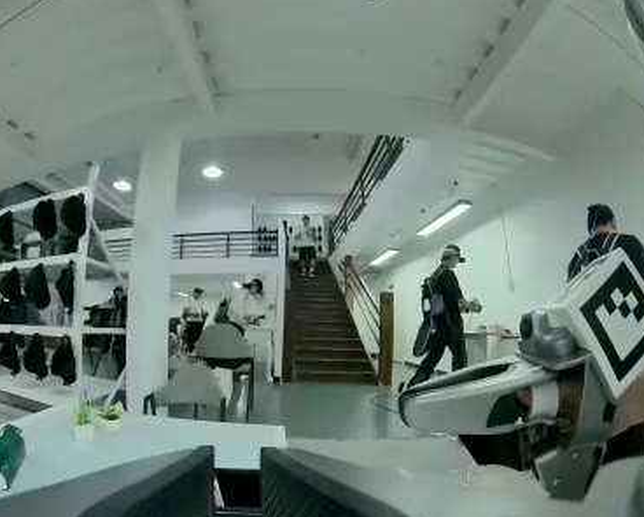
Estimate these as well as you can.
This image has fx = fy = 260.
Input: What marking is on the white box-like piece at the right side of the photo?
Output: It has a black and white square marker pattern, like a fiducial tag.
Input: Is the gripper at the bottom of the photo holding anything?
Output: No object can be clearly seen held between the dark jaws at the bottom.
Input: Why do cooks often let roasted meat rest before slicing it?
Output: Resting helps the meat keep more of its juices when it is cut.
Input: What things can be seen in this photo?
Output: There are people, a staircase with railings, chairs, small potted plants on a white table, shelves of dark items, ceiling lights, and some robotic equipment.
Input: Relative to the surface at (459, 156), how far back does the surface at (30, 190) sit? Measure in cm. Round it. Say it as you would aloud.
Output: One hundred five centimetres
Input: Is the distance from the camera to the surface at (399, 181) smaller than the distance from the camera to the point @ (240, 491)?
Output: Nope
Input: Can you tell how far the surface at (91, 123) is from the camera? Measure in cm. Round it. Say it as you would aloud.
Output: One hundred seventy-three centimetres
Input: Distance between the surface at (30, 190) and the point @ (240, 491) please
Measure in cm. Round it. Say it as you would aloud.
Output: Seven hundred fifty-two centimetres
